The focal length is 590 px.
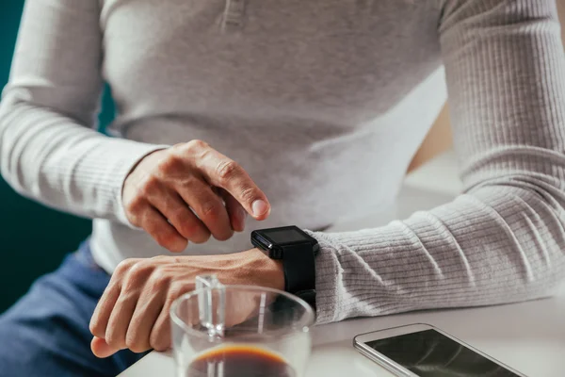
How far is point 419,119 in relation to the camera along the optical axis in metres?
1.09

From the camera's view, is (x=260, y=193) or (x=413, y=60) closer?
(x=260, y=193)

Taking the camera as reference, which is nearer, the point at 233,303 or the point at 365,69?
the point at 233,303

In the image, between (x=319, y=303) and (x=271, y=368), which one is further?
(x=319, y=303)

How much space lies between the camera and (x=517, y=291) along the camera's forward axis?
636mm

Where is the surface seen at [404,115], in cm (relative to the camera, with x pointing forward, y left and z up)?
(105, -22, 13)

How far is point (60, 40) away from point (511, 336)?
2.66ft

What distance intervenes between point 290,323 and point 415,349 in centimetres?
16

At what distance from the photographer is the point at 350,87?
94 centimetres

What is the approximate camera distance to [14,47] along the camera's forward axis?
147 centimetres

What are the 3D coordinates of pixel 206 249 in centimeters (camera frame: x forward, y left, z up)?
(94, 12, -10)

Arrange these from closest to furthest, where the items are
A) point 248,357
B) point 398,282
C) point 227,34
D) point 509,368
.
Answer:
point 248,357 < point 509,368 < point 398,282 < point 227,34

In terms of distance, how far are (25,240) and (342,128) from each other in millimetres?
977

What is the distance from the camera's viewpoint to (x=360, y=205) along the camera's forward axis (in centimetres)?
108

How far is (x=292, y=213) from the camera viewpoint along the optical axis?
1.00 metres

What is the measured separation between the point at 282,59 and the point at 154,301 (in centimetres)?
51

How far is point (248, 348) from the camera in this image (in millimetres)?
356

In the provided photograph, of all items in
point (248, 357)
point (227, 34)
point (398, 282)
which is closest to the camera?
point (248, 357)

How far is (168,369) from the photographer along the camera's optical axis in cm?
47

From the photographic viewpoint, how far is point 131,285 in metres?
0.52

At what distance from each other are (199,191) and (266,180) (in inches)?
12.0

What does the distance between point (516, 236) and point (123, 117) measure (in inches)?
25.8

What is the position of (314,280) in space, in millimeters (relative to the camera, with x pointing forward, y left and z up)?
(556, -30, -86)
